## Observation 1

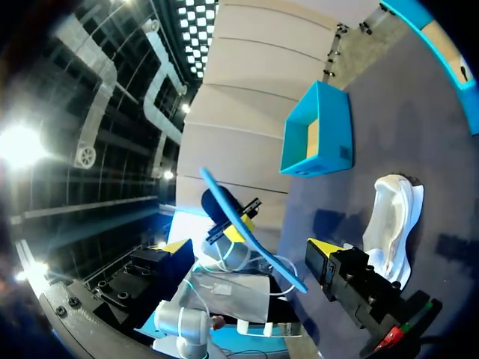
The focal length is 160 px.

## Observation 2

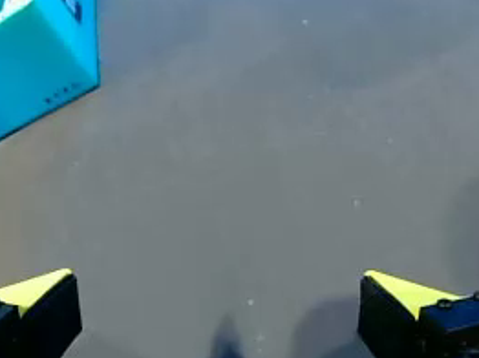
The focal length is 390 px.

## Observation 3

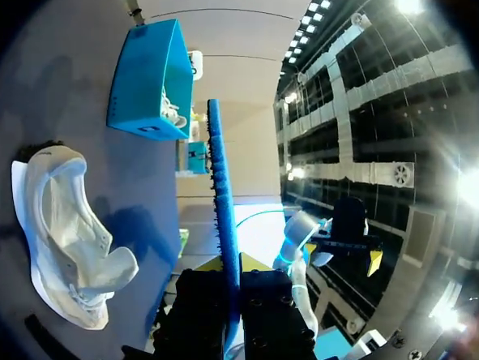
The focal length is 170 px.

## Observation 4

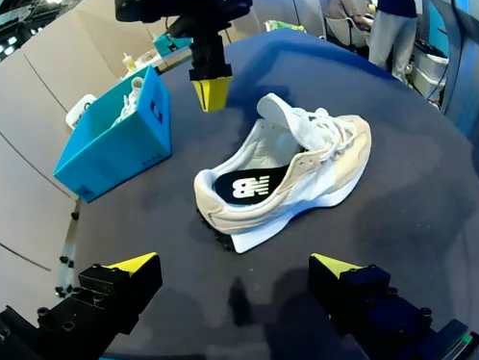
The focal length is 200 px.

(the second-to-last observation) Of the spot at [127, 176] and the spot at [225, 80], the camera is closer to the spot at [127, 176].
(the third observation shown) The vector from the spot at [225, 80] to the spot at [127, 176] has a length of 236cm.
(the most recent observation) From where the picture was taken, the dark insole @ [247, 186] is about 24cm away.
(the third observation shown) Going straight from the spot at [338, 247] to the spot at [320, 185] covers 528cm.
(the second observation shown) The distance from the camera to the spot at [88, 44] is 44cm.
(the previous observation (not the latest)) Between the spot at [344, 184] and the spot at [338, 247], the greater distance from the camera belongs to the spot at [344, 184].
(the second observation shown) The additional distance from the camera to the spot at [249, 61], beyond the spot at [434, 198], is 11cm.
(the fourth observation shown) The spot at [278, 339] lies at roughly 19cm from the camera.
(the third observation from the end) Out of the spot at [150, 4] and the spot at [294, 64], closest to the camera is the spot at [294, 64].
